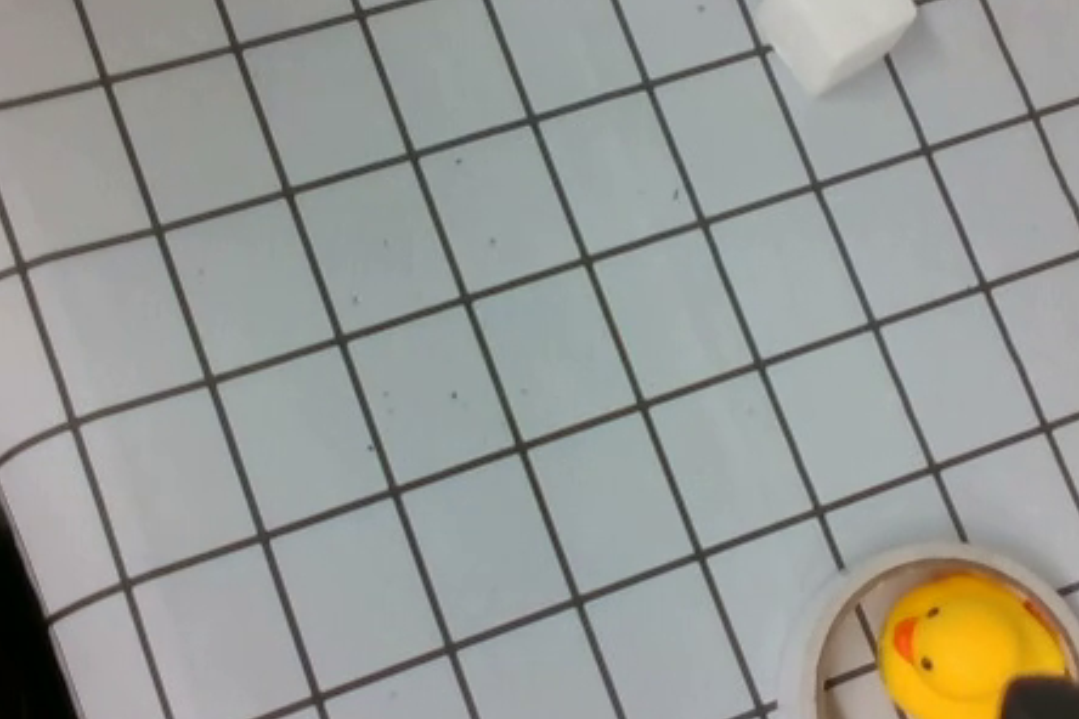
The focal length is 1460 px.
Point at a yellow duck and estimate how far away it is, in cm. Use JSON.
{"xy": [961, 637], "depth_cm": 40.4}
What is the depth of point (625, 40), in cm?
47.5
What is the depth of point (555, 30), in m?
0.472
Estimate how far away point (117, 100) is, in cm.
44.6
